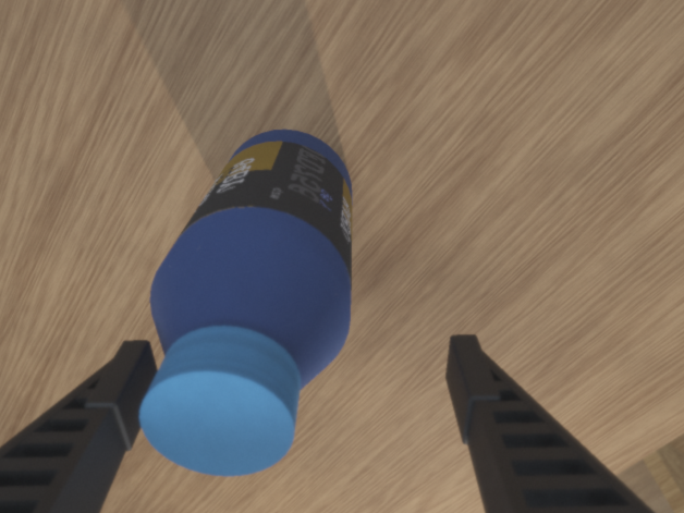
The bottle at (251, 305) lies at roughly 10.4 cm from the camera.
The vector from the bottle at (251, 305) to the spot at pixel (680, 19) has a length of 16.9 cm.
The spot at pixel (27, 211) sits 20.3 cm from the camera.
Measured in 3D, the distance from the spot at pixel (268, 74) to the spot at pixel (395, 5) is 4.9 cm.
